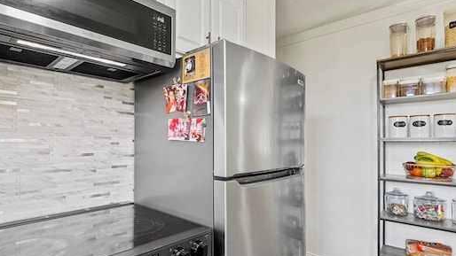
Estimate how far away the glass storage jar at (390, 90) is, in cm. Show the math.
Edges: (390, 79), (390, 98)
Physical span: about 15.6 cm
Span in pixels = 98 - 79 = 19 px
Focal length: about 270 px
Distance from the camera = focal length * physical span / span in pixels = 270 * 15.6 / 19 = 221.7 cm
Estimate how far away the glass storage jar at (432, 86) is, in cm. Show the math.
Edges: (421, 85), (445, 85)
Physical span: about 18.1 cm
Span in pixels = 445 - 421 = 24 px
Distance from the camera = focal length * physical span / span in pixels = 270 * 18.1 / 24 = 203.6 cm
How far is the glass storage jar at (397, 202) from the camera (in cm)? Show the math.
Edges: (396, 188), (396, 216)
Physical span: about 22.7 cm
Span in pixels = 216 - 188 = 28 px
Distance from the camera = focal length * physical span / span in pixels = 270 * 22.7 / 28 = 218.9 cm
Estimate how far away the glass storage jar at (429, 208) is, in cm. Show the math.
Edges: (412, 204), (445, 204)
Physical span: about 24.7 cm
Span in pixels = 445 - 412 = 33 px
Distance from the camera = focal length * physical span / span in pixels = 270 * 24.7 / 33 = 202.1 cm
